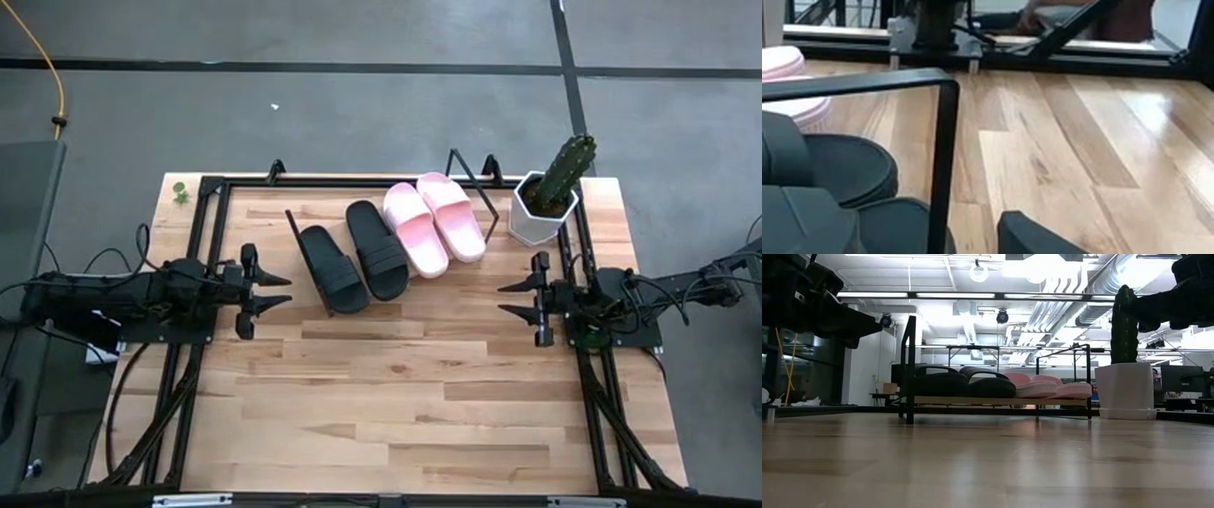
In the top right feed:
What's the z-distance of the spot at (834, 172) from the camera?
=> 287 millimeters
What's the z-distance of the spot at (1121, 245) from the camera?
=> 409 millimeters
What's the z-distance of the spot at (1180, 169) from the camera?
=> 537 millimeters
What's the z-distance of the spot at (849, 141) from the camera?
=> 332 millimeters
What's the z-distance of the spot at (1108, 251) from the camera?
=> 400 millimeters
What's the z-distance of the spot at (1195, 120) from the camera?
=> 661 millimeters
